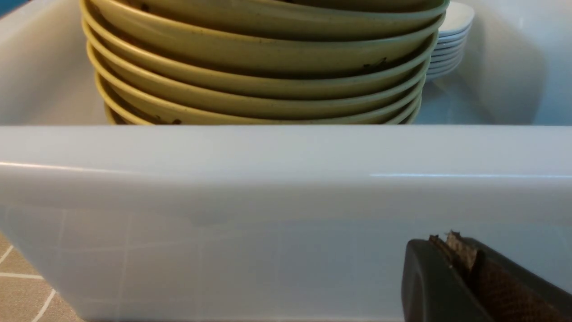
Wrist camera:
The vector from the white box seen at (267, 202) to the spot at (363, 259) has a length of 0.056 metres.
The depth at the white box seen at (267, 202) is 0.118 metres.
The depth at the spot at (180, 275) is 0.174 metres.
As far as I can tell, the spot at (376, 178) is 0.116 metres from the camera.
The spot at (359, 28) lies at roughly 0.171 metres from the camera.
distance from the spot at (359, 28) to the spot at (180, 275) is roughly 0.129 metres
The segment joining the spot at (371, 24) and the spot at (69, 164) has a length of 0.126 metres.
Of the spot at (69, 164) and the spot at (371, 24), nearest the camera position is the spot at (69, 164).
